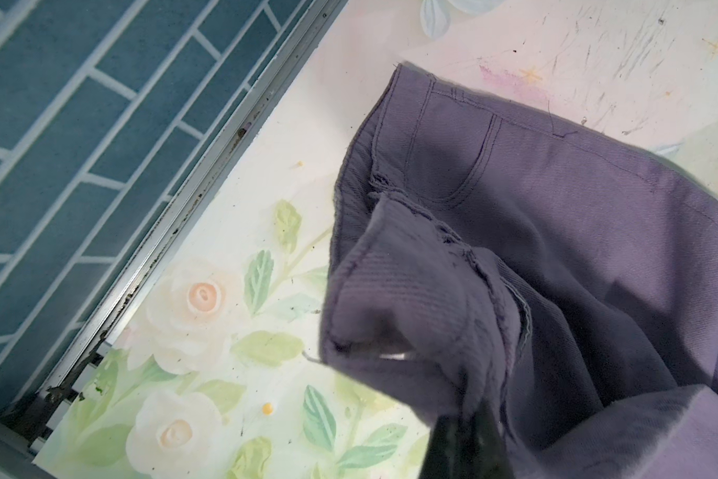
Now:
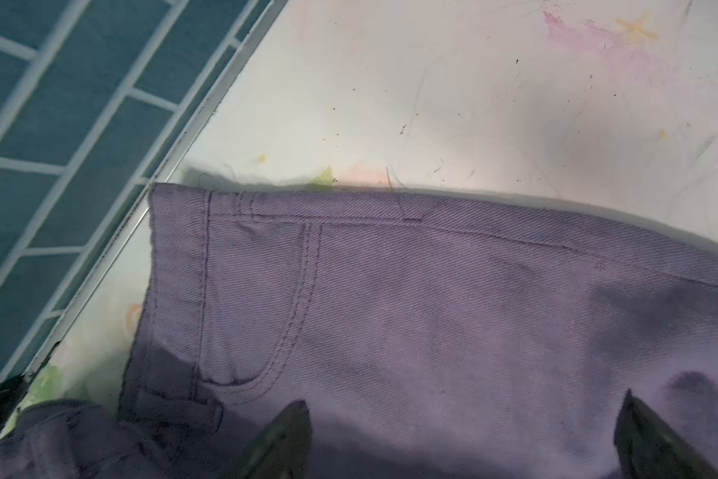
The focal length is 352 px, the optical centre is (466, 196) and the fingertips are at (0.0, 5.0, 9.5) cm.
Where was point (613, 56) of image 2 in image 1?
[520, 89]
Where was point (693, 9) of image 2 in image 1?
[557, 64]
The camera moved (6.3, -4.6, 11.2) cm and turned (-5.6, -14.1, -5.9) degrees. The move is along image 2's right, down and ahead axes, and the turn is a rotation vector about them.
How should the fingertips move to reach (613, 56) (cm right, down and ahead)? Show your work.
Match in image 1: (520, 89)
Lens distortion: small
Corrected for the turn = (520, 89) rotated by (5.6, 14.1, 5.9) degrees = (632, 52)
Parallax in x = 632 − 613 = 19 px
Pixels from centre = 632 − 466 = 166 px
Depth = (focal length × move right − pixels from centre × move ahead) / parallax = (352 × 6.3 − 166 × 11.2) / 19 = (2217.6 − 1859.2) / 19 = 358.4 / 19 = 18.9 cm
Right of the camera ≈ 7.9 cm
Down from the camera ≈ -7.0 cm
From the fingertips = (right, down, depth) − fingertips = (7.9, -7.0, 18.9) − (0.0, 5.0, 9.5) = (7.9, -12.0, 9.4) cm
Would closing now pinch that exact spot? no
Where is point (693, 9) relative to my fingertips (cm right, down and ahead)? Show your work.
Match in image 1: (557, 64)
Lens distortion: small, but non-square pixels can throw off triangulation
Depth by eye ≈ 18.5 cm
Right of the camera ≈ 11.9 cm
Down from the camera ≈ -9.2 cm
From the fingertips = (right, down, depth) − fingertips = (11.9, -9.2, 18.5) − (0.0, 5.0, 9.5) = (11.9, -14.2, 9.0) cm
Would closing now pinch that exact spot? no
